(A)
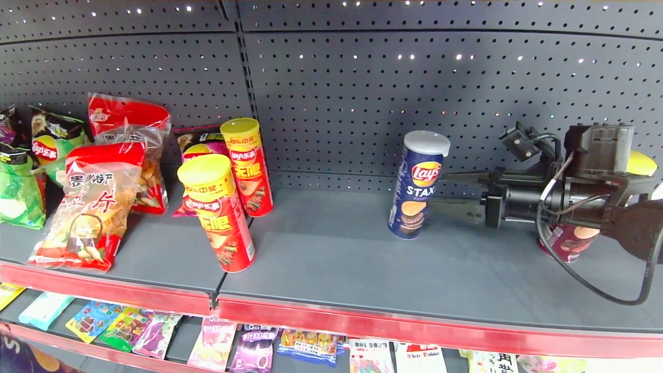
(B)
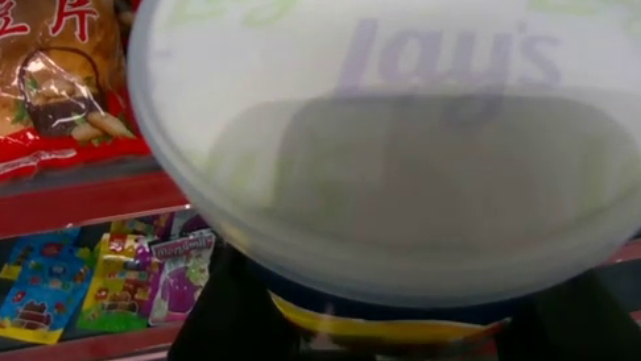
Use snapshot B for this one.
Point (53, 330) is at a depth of seventy-four centimetres.
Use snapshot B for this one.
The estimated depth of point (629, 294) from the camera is one hundred four centimetres.
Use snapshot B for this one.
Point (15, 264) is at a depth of seventy-nine centimetres.
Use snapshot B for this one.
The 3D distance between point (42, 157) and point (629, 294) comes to one hundred twenty-five centimetres.
